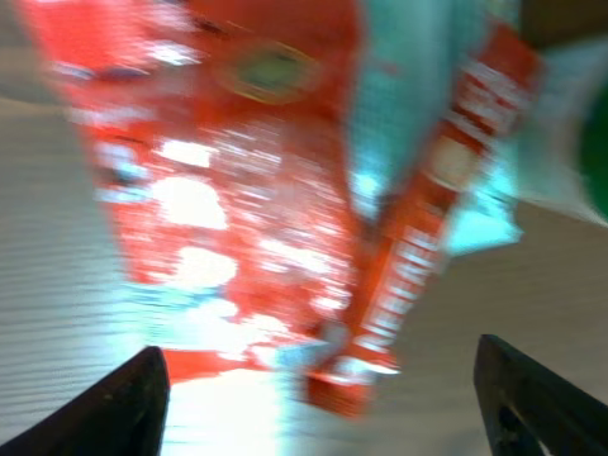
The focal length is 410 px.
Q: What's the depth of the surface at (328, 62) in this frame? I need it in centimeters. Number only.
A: 14.4
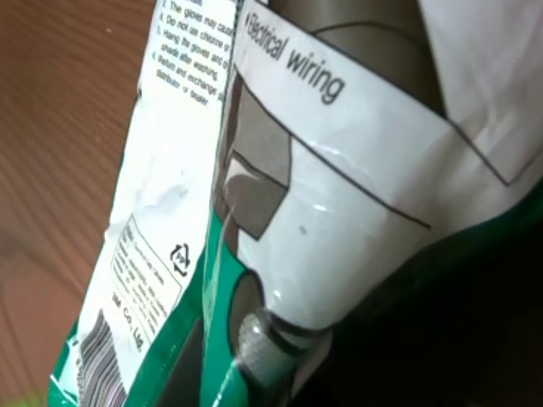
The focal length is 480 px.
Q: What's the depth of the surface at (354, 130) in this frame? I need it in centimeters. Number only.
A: 6.1
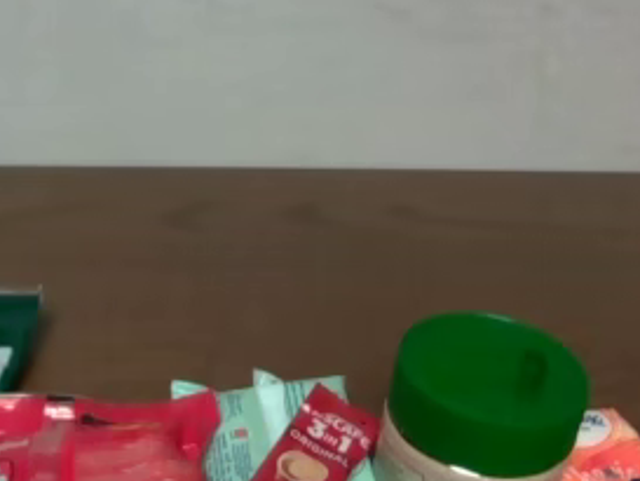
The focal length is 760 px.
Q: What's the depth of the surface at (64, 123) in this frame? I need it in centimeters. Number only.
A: 57.6
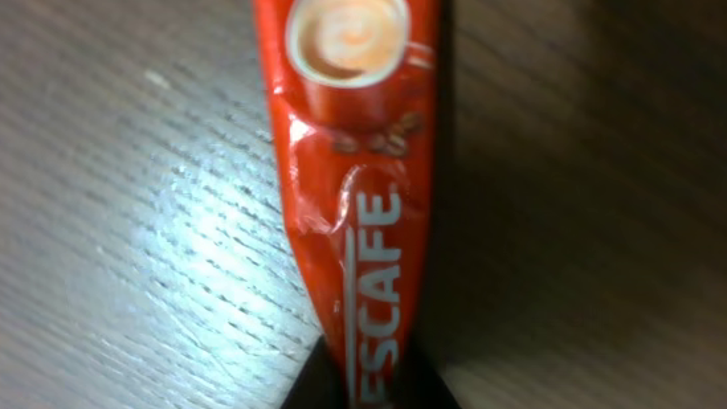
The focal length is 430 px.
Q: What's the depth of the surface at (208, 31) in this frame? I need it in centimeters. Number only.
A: 7.9
